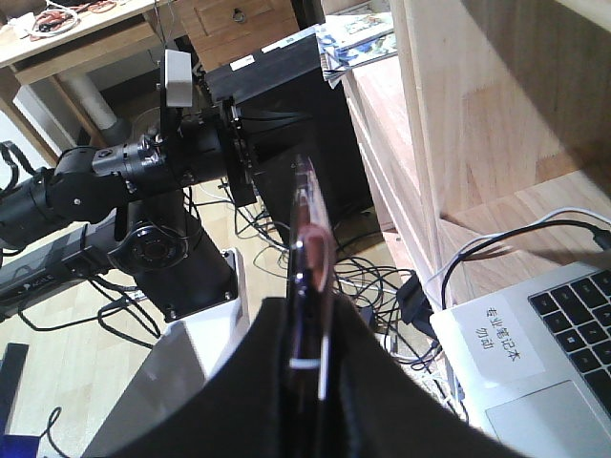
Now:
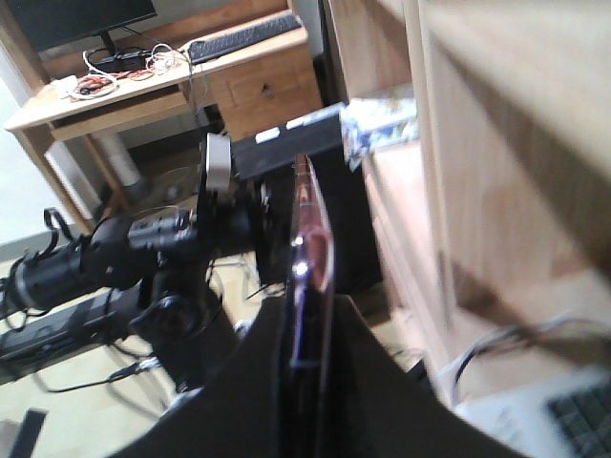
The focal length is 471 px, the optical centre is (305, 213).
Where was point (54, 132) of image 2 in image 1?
[18, 75]
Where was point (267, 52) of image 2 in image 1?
out of view
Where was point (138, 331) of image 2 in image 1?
[118, 263]
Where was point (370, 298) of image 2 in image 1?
[361, 222]
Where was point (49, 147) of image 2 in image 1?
[16, 93]
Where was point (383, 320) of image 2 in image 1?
[373, 243]
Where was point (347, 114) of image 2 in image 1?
[323, 31]
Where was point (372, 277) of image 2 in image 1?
[361, 204]
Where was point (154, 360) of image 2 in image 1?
[139, 293]
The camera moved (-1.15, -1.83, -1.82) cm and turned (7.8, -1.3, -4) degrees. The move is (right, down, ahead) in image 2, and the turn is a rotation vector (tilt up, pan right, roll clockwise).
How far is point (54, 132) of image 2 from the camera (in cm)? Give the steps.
Match in image 1: (18, 75)
Lens distortion: small
With the camera's turn undone = (18, 75) rotated by (-7.8, 1.3, 4) degrees = (49, 125)
Disparity in y = 125 - 132 = -7 px, too small to triangulate
Depth by eye ≈ 185.4 cm
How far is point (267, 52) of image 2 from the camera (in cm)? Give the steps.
Match in image 1: out of view, so can't triangulate
Depth by eye ≈ 181.7 cm
